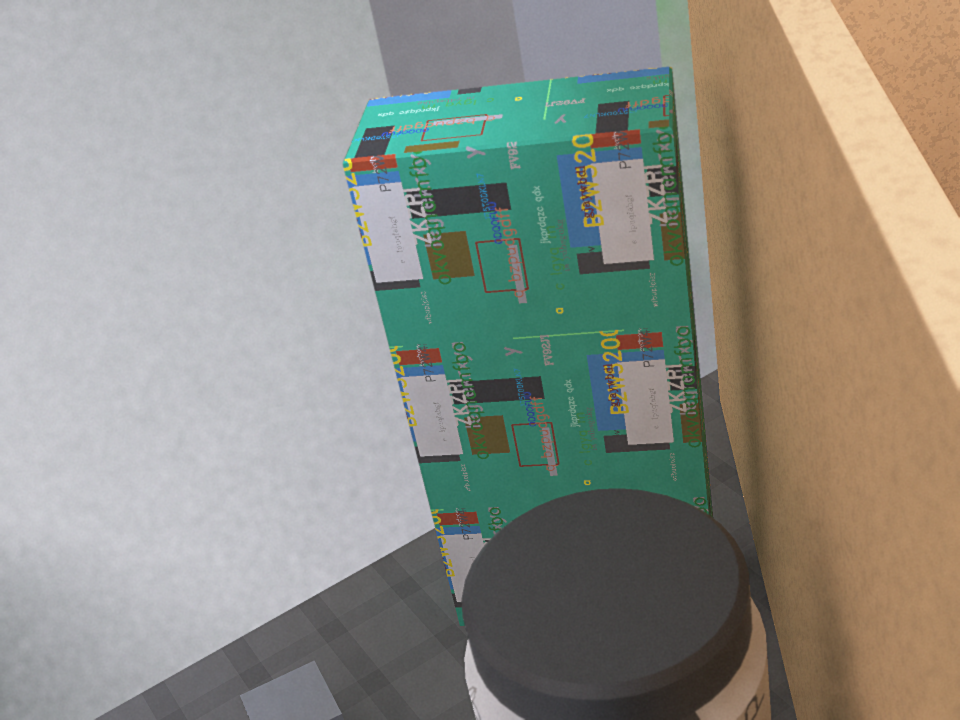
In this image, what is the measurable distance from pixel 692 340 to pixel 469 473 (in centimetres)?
8.1

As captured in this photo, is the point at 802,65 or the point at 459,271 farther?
the point at 459,271

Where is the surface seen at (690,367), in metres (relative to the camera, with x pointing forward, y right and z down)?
(0.365, 0.057, 0.002)

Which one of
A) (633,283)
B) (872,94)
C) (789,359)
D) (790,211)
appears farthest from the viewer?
(633,283)

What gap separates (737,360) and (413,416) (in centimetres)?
10.6

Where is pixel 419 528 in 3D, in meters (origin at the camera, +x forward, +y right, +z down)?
(1.724, -0.078, 0.217)

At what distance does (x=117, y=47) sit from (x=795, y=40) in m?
3.38

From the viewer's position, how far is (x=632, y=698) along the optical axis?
9.79 inches

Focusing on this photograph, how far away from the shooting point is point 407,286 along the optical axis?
35.9 cm

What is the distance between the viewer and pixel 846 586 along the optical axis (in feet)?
0.85

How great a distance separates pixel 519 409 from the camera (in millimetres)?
380

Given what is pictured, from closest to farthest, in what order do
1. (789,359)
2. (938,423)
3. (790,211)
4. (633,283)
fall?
1. (938,423)
2. (790,211)
3. (789,359)
4. (633,283)

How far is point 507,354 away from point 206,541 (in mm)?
1473

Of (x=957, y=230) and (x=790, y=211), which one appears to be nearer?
(x=957, y=230)

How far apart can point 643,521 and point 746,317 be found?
0.359 ft

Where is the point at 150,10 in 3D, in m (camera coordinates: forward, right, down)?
(3.577, -0.882, -0.936)

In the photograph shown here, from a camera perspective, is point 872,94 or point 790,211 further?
point 790,211

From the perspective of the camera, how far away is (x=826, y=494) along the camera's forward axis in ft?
0.88

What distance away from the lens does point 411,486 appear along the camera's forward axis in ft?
5.89

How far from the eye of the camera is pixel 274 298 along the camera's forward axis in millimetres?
2253

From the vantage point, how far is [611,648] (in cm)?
25.6

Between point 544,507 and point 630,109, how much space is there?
107mm

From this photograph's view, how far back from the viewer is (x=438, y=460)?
0.40 m
